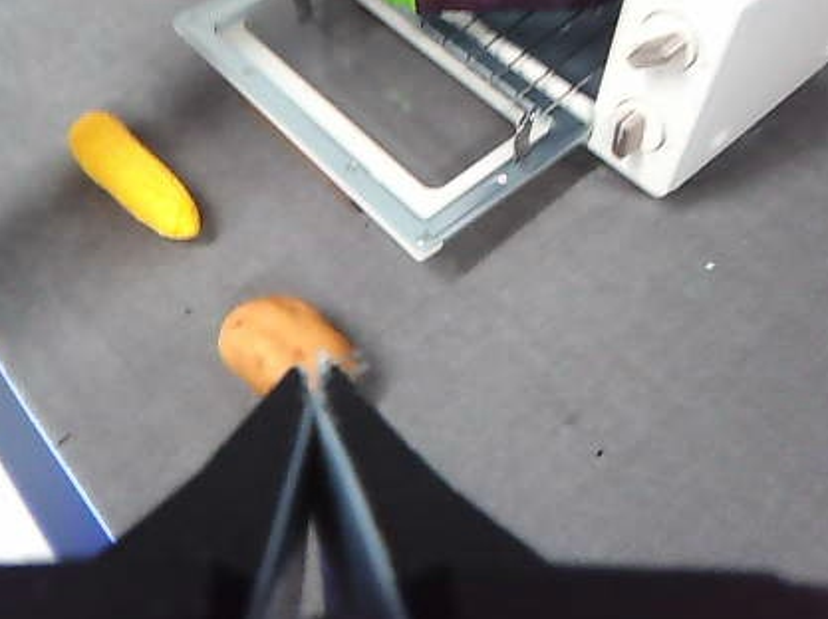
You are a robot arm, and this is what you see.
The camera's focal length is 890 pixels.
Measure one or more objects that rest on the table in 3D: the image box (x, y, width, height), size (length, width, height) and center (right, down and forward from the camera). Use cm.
1. yellow squash: [68, 111, 133, 129]; [12.3, 4.1, 3.3]; [-20.0, -8.9, 62.1] cm

